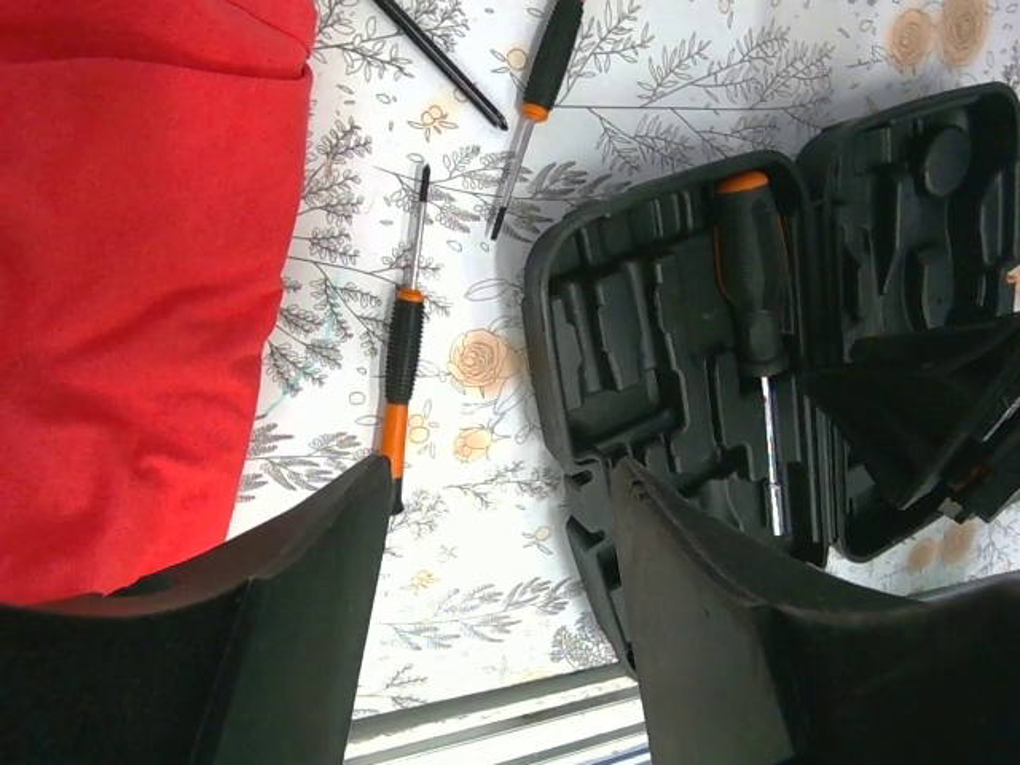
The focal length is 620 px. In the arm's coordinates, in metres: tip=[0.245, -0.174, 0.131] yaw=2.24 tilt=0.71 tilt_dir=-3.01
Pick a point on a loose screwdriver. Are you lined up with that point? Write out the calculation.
Loose screwdriver: at (397, 373)
Going straight down, the gripper lands at: (391, 365)
Gap right in the picture ≈ 0.003 m
Gap up in the picture ≈ -0.003 m
Picture right, in the arm's axes = (cos(yaw), sin(yaw)) = (cos(2.24), sin(2.24)) = (-0.620, 0.784)
Picture up, in the arm's axes = (-sin(yaw), cos(yaw)) = (-0.784, -0.620)
Move = gap right × picture right + gap up × picture up = 0.003 × (-0.620, 0.784) + (-0.003) × (-0.784, -0.620) = (0.000, 0.004) m
Target = tip + move = (0.245, -0.174) + (0.000, 0.004) = (0.245, -0.170) m
Distance to move = √(0.000² + 0.004²) = 0.004 m
Lined up (within 0.02 m)? 0.004 < 0.02, so yes
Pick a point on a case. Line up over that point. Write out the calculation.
Case: at (638, 367)
Going straight down, the gripper lands at: (391, 365)
Gap right in the picture ≈ 0.110 m
Gap up in the picture ≈ -0.008 m
Picture right, in the arm's axes = (cos(yaw), sin(yaw)) = (cos(2.24), sin(2.24)) = (-0.620, 0.784)
Picture up, in the arm's axes = (-sin(yaw), cos(yaw)) = (-0.784, -0.620)
Move = gap right × picture right + gap up × picture up = 0.110 × (-0.620, 0.784) + (-0.008) × (-0.784, -0.620) = (-0.062, 0.091) m
Target = tip + move = (0.245, -0.174) + (-0.062, 0.091) = (0.183, -0.083) m
Distance to move = √((-0.062)² + 0.091²) = 0.110 m
Lined up to begin with (within 0.02 m)? 0.110 ≥ 0.02, so no
